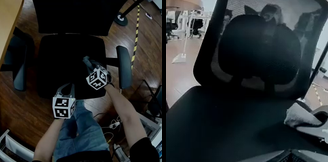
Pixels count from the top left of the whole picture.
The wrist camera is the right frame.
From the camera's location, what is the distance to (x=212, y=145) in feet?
0.625

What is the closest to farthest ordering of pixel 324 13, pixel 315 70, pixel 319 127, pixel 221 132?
1. pixel 319 127
2. pixel 221 132
3. pixel 324 13
4. pixel 315 70

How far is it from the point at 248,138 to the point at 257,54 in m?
0.295

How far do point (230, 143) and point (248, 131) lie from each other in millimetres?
55

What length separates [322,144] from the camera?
18.4cm

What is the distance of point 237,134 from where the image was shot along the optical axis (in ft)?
0.733

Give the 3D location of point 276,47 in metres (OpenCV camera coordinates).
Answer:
(0.106, -0.136, 0.392)

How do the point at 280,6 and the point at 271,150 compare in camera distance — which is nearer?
the point at 271,150

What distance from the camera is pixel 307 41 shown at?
0.388m

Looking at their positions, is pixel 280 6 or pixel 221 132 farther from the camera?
pixel 280 6

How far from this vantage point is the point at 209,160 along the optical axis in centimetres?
15.9

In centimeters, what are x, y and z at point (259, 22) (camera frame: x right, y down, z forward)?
(3.5, -22.5, 38.2)

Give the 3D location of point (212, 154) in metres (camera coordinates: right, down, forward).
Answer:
(-0.075, 0.131, 0.171)

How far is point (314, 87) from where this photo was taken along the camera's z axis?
175.0cm

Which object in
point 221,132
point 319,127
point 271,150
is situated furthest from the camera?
point 221,132

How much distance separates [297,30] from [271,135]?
41.3 cm

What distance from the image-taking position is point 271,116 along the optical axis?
0.294 m

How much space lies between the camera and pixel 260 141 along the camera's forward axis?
0.685ft

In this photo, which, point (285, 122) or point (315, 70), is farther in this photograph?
point (315, 70)

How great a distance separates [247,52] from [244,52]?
12 millimetres

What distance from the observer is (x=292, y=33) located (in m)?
0.386

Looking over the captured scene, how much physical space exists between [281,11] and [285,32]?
0.093 m

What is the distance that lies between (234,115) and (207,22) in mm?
3647
